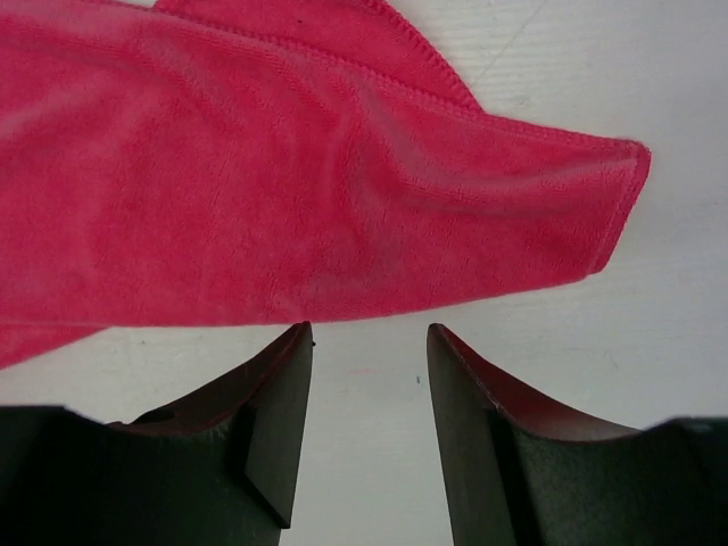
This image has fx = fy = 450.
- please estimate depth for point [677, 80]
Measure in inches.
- about 7.4 inches
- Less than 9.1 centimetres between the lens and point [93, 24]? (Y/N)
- N
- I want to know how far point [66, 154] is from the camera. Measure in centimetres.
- about 21.7 centimetres
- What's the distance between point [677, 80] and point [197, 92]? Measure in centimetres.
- about 21.2 centimetres
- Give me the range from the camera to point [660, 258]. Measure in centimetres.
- about 21.4 centimetres
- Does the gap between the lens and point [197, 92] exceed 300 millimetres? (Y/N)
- N
